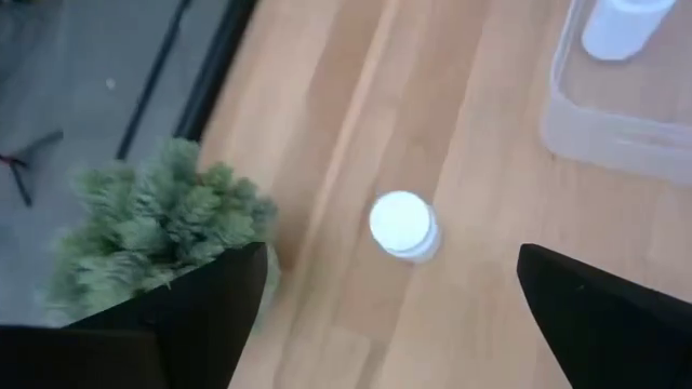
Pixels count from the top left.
How far are the tips of the gripper jaws from the bottle at pixel 623,23?
(A) 0.23 metres (B) 0.33 metres (C) 0.48 metres (D) 0.16 metres
(A)
Fingertip proximity: the green plant at pixel 171,214 or the round cap at pixel 400,214?
(A) the green plant (B) the round cap
(B)
